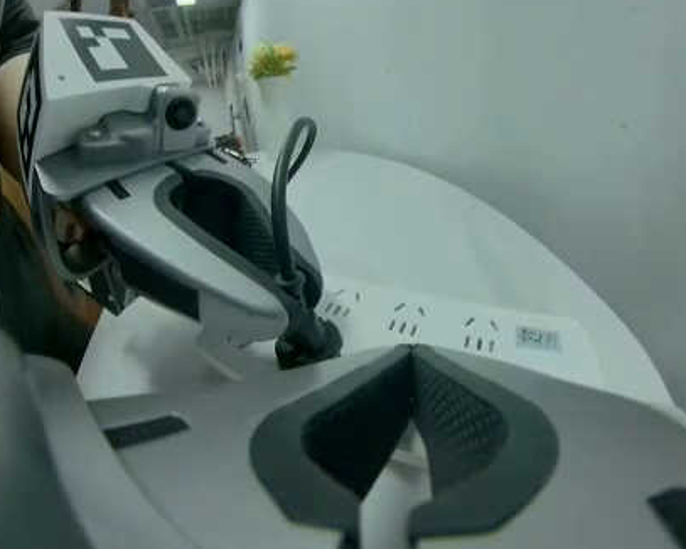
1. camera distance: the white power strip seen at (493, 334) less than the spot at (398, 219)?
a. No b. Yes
b
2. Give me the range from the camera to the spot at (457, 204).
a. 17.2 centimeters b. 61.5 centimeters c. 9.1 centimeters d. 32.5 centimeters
d
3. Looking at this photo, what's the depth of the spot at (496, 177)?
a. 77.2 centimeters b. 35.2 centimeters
b
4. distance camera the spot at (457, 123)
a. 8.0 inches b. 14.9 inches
b
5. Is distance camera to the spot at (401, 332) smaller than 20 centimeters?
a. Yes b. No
a
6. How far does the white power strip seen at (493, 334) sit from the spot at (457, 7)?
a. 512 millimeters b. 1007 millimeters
a
